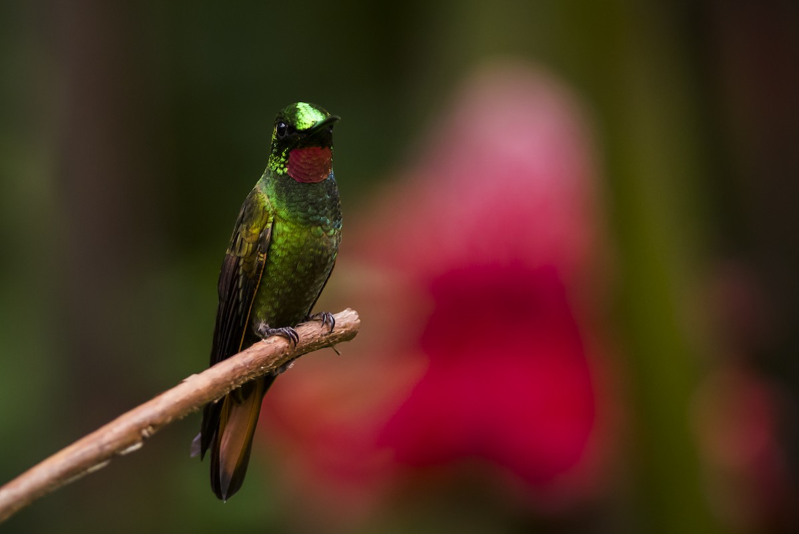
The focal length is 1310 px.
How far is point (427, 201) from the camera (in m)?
0.61
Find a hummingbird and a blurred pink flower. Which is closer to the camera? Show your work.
Hummingbird: at (272, 275), depth ~ 32.5 cm
Blurred pink flower: at (467, 310), depth ~ 56.2 cm
Compare the depths: 32.5 < 56.2
Closer to the camera: hummingbird
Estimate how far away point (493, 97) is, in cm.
59.6
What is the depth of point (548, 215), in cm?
54.6
